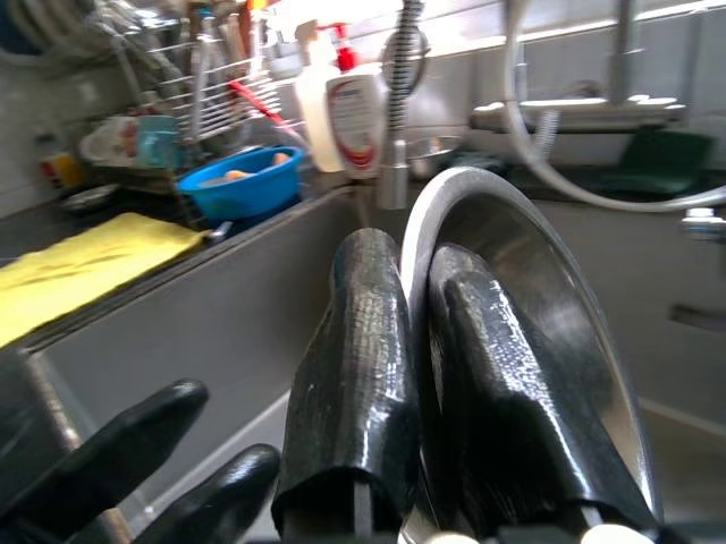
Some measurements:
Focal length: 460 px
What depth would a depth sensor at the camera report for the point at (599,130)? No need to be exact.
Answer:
Approximately 385 mm.
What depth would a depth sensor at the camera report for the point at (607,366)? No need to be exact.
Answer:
Approximately 182 mm.
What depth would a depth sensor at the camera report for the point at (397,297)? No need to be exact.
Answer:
Approximately 72 mm.
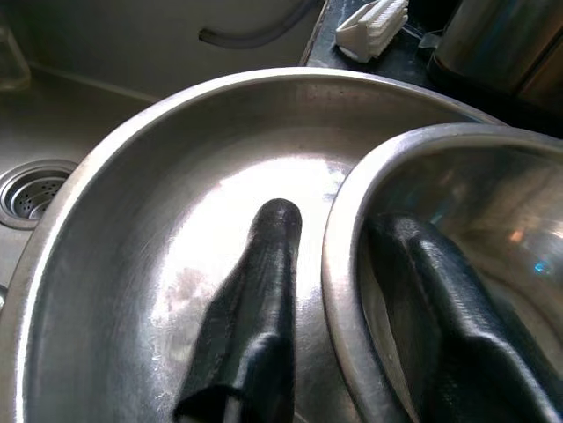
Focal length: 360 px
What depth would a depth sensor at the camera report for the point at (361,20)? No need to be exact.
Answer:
Approximately 217 mm.
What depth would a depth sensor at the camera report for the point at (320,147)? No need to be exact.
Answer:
Approximately 159 mm.
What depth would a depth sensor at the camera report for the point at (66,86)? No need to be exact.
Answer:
Approximately 516 mm.
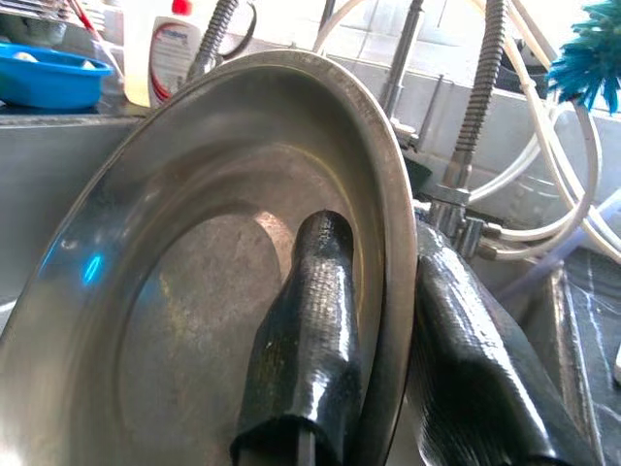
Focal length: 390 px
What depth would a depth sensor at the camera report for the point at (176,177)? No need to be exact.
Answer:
Approximately 194 mm.
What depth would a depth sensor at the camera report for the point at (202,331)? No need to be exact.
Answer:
Approximately 154 mm.
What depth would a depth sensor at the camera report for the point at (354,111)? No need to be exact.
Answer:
Approximately 103 mm.
